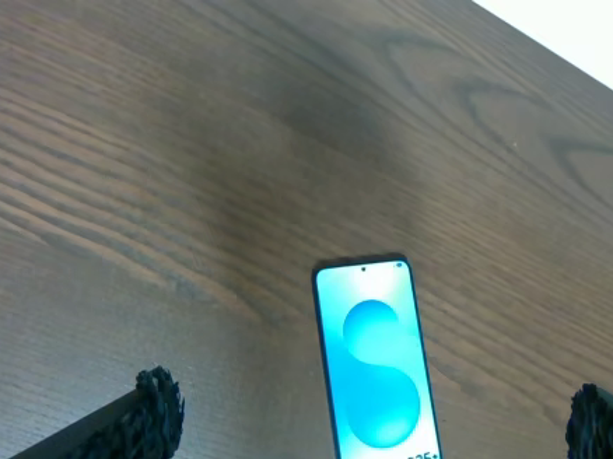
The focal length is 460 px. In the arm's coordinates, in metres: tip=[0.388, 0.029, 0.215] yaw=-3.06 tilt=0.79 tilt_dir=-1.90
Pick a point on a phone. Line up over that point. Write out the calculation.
Phone: at (365, 302)
Spot straight below the gripper: (244, 381)
Gap right in the picture ≈ 0.079 m
Gap up in the picture ≈ 0.055 m
Picture right, in the arm's axes = (cos(yaw), sin(yaw)) = (cos(-3.06), sin(-3.06)) = (-0.997, -0.082)
Picture up, in the arm's axes = (-sin(yaw), cos(yaw)) = (0.082, -0.997)
Move = gap right × picture right + gap up × picture up = 0.079 × (-0.997, -0.082) + 0.055 × (0.082, -0.997) = (-0.074, -0.061) m
Target = tip + move = (0.388, 0.029) + (-0.074, -0.061) = (0.314, -0.032) m
Distance to move = √((-0.074)² + (-0.061)²) = 0.096 m
Lined up to begin with (within 0.02 m)? 0.096 ≥ 0.02, so no
